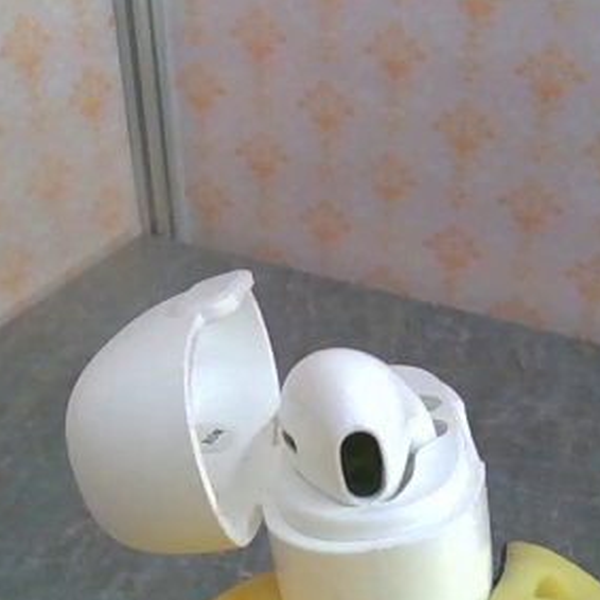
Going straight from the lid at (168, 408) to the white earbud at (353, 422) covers 0.015 m.
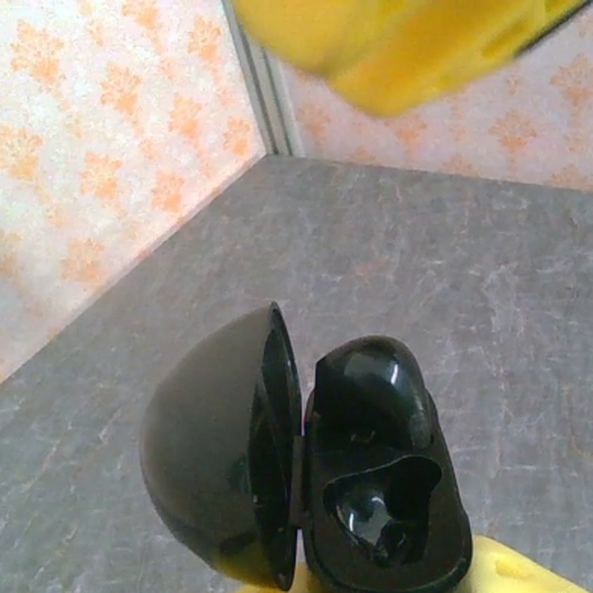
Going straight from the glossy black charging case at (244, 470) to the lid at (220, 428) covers 0.007 m.
